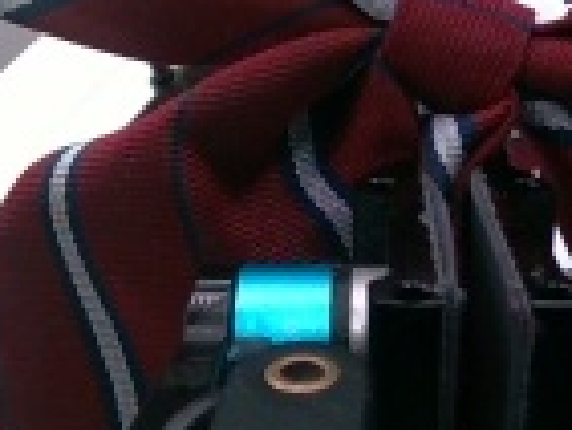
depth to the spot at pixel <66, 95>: 43.4 cm
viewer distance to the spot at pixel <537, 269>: 7.8 cm
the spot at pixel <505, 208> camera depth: 8.4 cm
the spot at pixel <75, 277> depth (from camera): 9.5 cm
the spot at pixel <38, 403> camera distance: 10.2 cm
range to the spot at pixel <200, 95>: 8.9 cm
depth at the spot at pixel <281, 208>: 9.3 cm
